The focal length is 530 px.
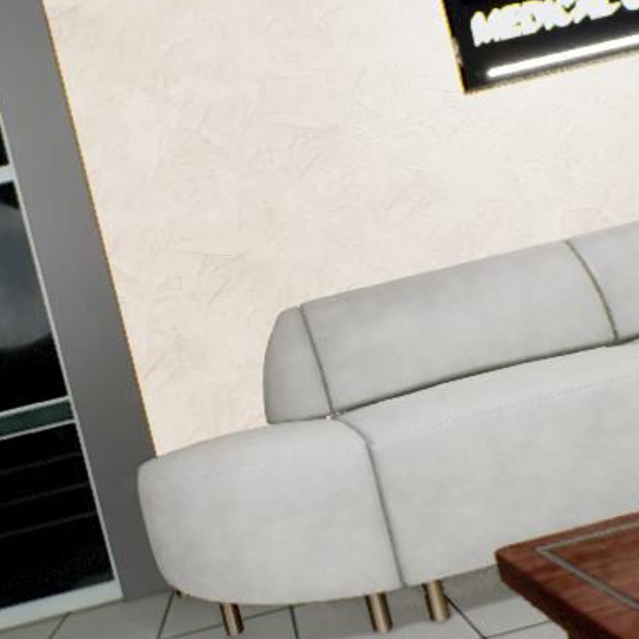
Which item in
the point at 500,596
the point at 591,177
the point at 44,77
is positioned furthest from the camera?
the point at 591,177

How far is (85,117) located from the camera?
7.95 ft

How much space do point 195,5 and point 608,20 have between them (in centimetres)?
188

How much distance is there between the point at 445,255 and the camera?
2.59 metres

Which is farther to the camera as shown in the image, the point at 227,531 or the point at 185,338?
the point at 185,338

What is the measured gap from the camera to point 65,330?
227 cm

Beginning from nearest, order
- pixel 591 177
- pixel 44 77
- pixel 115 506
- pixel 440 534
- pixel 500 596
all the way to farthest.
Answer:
pixel 440 534
pixel 500 596
pixel 115 506
pixel 44 77
pixel 591 177

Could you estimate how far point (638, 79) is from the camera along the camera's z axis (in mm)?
2823

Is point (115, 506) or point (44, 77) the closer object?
point (115, 506)

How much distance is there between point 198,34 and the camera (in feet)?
8.34

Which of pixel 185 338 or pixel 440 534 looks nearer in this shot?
pixel 440 534

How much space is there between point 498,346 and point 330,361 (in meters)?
0.68

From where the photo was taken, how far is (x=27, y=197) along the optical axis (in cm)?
232

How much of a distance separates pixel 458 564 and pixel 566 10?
2.51 metres

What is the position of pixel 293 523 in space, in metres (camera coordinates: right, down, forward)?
(-0.08, 0.61, 1.51)

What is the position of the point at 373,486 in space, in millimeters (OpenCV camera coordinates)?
(152, 491, 1525)

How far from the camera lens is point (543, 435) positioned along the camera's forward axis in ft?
5.24

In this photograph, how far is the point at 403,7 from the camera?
2.70m

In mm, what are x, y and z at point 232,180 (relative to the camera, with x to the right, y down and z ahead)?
(-412, -618, 2489)

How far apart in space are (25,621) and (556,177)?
320 centimetres

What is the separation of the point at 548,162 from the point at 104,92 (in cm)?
206

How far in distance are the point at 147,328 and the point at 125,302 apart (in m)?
0.15

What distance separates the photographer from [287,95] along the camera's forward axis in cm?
257
